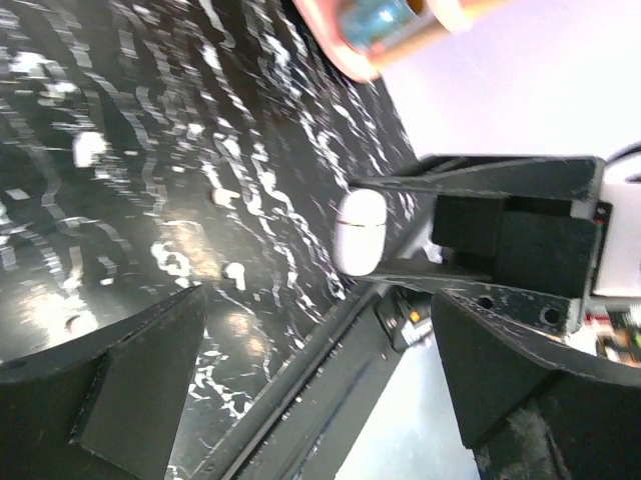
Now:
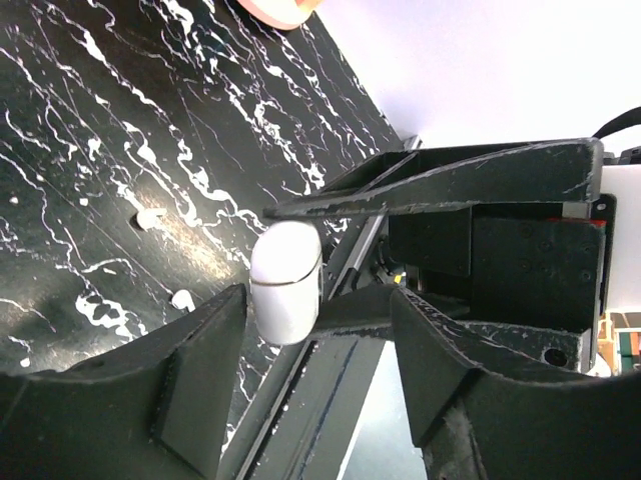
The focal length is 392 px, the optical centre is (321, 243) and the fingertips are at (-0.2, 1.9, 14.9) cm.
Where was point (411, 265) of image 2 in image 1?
[448, 247]
